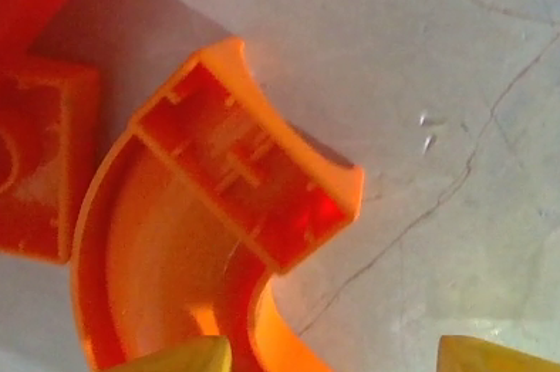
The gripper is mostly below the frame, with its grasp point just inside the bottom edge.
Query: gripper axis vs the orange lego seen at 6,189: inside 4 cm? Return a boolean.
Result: False
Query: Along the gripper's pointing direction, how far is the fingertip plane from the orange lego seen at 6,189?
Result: 0.9 cm along the approach axis.
